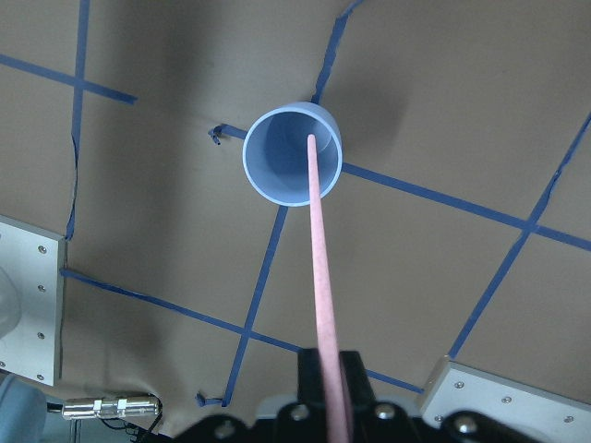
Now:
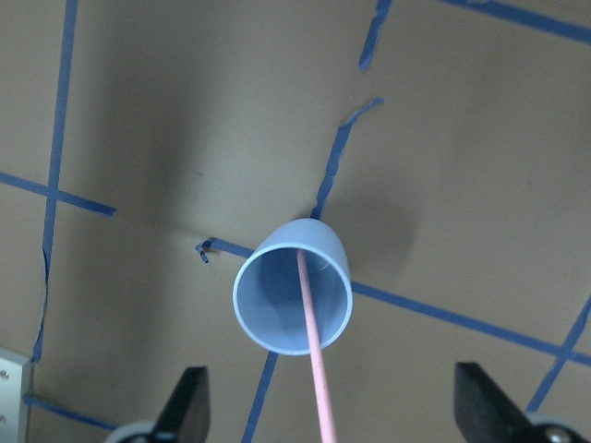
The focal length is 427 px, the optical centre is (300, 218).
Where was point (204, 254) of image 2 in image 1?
[216, 137]
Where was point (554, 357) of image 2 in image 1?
[520, 230]
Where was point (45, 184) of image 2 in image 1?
[72, 74]
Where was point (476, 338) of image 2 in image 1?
[451, 214]
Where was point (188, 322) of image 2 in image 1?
[203, 202]
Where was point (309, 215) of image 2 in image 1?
[309, 100]
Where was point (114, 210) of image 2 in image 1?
[135, 99]
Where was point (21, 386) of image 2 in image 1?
[57, 260]
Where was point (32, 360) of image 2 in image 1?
[66, 237]
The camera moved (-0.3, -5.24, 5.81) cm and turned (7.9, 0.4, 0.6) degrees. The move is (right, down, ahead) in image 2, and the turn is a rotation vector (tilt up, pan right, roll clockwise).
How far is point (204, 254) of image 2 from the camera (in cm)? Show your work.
In image 1: (216, 137)
Lens distortion: small
Corrected for the turn = (216, 137) rotated by (-7.9, -0.4, -0.6) degrees = (214, 198)
Disparity in y = 198 - 254 = -56 px
Pixels from centre = 198 - 218 = -20 px
Depth = (focal length × move down - pixels from centre × move ahead) / disparity = (427 × (-5.24) - (-20) × 5.81) / (-56) = (-2237.48 - (-116.2)) / (-56) = -2121.28 / (-56) = 37.9 cm
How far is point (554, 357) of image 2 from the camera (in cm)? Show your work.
In image 1: (520, 230)
Lens distortion: small
Corrected for the turn = (520, 230) rotated by (-7.9, -0.4, -0.6) degrees = (520, 287)
Disparity in y = 287 - 357 = -70 px
Pixels from centre = 287 - 218 = 69 px
Depth = (focal length × move down - pixels from centre × move ahead) / disparity = (427 × (-5.24) - 69 × 5.81) / (-70) = (-2237.48 - 400.89) / (-70) = -2638.37 / (-70) = 37.7 cm
